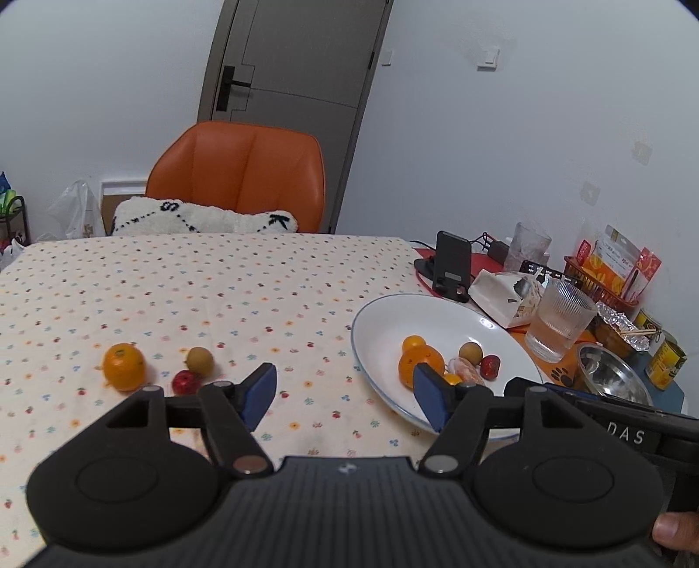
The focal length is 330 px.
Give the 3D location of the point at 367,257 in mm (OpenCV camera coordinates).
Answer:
(32, -56, 528)

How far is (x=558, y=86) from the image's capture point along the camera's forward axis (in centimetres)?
67.1

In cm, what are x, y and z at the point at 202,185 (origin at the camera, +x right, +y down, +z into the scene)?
(-37.4, -27.3, 75.0)

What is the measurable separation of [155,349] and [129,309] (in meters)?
0.075

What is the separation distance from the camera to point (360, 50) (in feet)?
4.660

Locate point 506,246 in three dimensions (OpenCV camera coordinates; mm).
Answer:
(384, -110, 717)

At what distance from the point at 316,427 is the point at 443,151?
119.8cm

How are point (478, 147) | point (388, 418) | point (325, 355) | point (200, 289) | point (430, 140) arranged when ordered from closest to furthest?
point (388, 418)
point (325, 355)
point (200, 289)
point (478, 147)
point (430, 140)

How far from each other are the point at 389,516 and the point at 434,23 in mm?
1663

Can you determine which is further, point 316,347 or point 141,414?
point 316,347

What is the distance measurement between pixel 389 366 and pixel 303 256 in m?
0.243

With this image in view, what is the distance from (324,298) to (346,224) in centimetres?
151.0

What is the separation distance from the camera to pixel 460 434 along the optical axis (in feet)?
0.234

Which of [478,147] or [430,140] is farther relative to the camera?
[430,140]

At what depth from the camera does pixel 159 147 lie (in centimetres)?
129.7

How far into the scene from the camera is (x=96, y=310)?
271mm

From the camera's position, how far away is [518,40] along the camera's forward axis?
741 mm

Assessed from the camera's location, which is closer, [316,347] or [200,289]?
[316,347]

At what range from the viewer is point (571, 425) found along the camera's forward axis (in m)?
0.070

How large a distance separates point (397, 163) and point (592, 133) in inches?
36.32

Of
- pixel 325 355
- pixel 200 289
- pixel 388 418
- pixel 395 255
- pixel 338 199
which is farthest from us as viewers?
pixel 338 199

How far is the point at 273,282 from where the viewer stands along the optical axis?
40.4cm

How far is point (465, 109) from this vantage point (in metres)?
1.023
